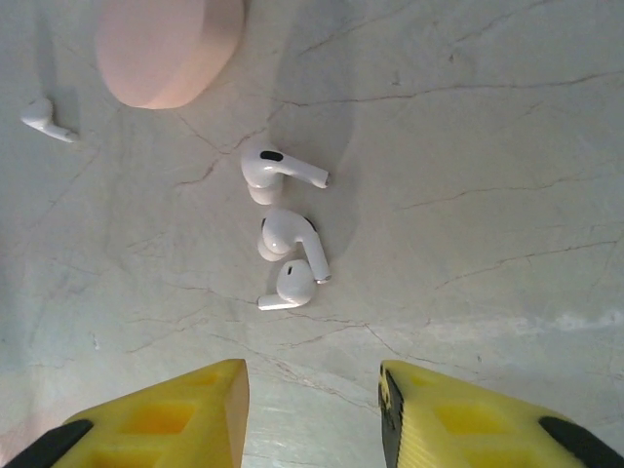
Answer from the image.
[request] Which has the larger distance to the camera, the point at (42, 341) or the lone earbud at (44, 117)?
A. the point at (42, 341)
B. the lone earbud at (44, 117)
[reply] A
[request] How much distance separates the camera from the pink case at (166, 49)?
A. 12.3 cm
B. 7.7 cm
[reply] A
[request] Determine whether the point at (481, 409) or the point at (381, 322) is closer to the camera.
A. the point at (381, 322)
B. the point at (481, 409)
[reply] B
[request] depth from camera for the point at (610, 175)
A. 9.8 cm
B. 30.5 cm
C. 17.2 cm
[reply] A
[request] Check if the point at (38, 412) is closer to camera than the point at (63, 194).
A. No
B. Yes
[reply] A
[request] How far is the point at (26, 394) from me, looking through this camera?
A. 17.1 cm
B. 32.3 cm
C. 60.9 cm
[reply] B
